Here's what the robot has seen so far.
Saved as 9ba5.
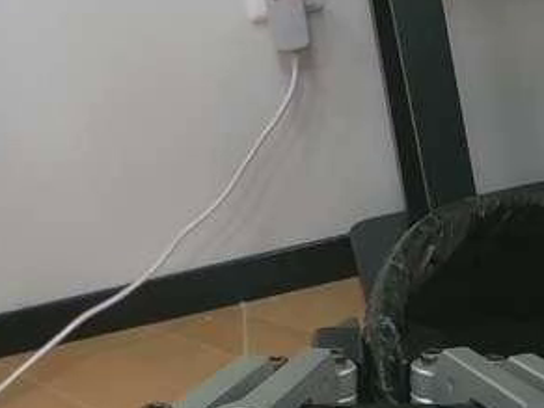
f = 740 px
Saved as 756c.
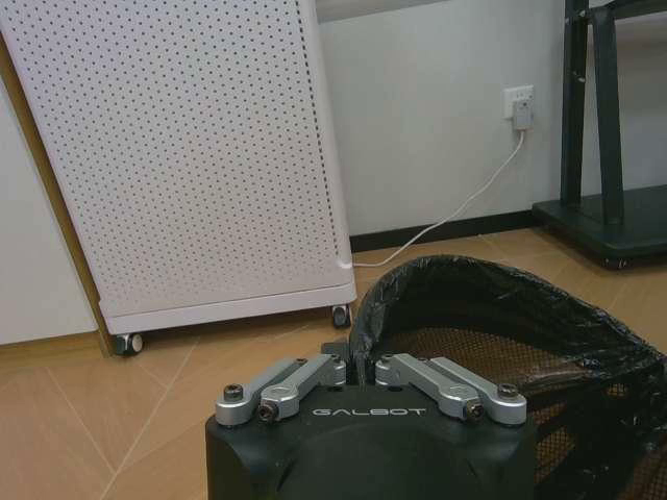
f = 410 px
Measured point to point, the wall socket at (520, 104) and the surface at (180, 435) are 119 centimeters apart.
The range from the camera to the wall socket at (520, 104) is 118 centimeters.
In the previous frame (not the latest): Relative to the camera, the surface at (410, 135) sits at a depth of 77 centimeters.
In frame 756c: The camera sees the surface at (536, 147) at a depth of 125 centimeters.
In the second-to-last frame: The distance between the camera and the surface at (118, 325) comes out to 98 centimeters.
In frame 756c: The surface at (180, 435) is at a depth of 65 centimeters.
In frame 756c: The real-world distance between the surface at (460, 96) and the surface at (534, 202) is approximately 42 centimeters.
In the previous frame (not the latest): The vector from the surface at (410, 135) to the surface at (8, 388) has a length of 56 centimeters.
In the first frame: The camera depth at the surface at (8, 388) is 91 centimeters.
